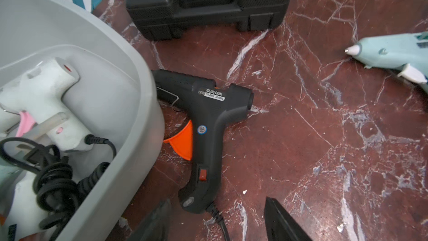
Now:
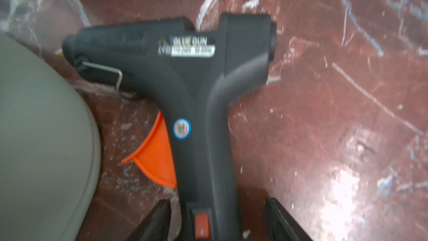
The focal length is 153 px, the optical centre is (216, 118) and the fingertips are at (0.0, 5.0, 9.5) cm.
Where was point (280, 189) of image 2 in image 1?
[265, 168]
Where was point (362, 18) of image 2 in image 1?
[309, 89]
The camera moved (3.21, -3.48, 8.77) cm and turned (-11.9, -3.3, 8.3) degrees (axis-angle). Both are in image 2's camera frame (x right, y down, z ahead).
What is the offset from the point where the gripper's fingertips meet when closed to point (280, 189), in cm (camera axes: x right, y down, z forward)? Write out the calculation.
Match in image 1: (265, 168)
Lens distortion: small
Without the rotation = (265, 168) rotated by (11.9, 3.3, -8.3) degrees = (277, 127)
Shift in y = 127 − 189 = -62 px
Pixels from centre = 127 − 118 = 9 px
Depth = (focal length × move down − pixels from centre × move ahead) / shift = (153 × (-3.48) − 9 × 8.77) / (-62) = (-532.44 − 78.93) / (-62) = -611.37 / (-62) = 9.9 cm
Right of the camera ≈ 4.1 cm
Down from the camera ≈ 4.3 cm
From the fingertips = (right, down, depth) − fingertips = (4.1, 4.3, 9.9) − (0.0, 5.0, 9.5) = (4.1, -0.7, 0.4) cm
Between the fingers? maybe
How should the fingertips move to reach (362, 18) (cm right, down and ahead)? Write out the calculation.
Match in image 1: (309, 89)
Lens distortion: small
Without the rotation = (309, 89) rotated by (11.9, 3.3, -8.3) degrees = (321, 37)
Shift in x = 321 − 362 = -41 px
Pixels from centre = 321 − 216 = 105 px
Depth = (focal length × move right − pixels from centre × move ahead) / shift = (153 × 3.21 − 105 × 8.77) / (-41) = (491.13 − 920.85) / (-41) = -429.72 / (-41) = 10.5 cm
Right of the camera ≈ 10.1 cm
Down from the camera ≈ -6.5 cm
From the fingertips = (right, down, depth) − fingertips = (10.1, -6.5, 10.5) − (0.0, 5.0, 9.5) = (10.1, -11.5, 1.0) cm
Between the fingers? no
